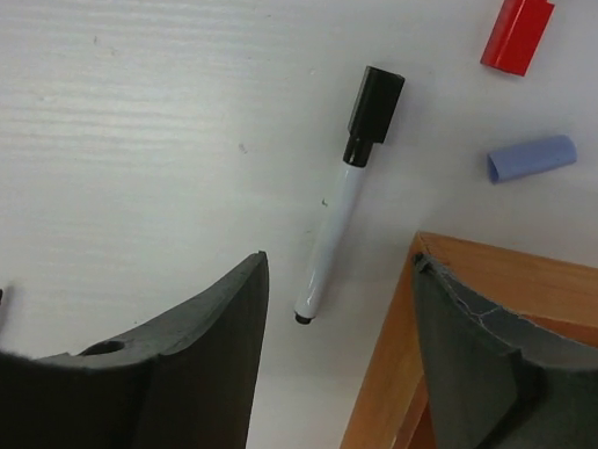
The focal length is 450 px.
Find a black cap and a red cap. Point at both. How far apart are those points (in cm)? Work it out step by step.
Black cap: pixel (380, 92), depth ≈ 14.8 cm
Red cap: pixel (524, 15), depth ≈ 14.3 cm
Gap across the image ≈ 5.1 cm
Depth gap = 14.8 − 14.3 = 0.5 cm
Total distance = √(gap across the image² + depth gap²) = √(5.1² + 0.5²) = 5.1 cm
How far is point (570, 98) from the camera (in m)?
0.165
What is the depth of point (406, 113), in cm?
16.2
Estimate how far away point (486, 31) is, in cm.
15.4
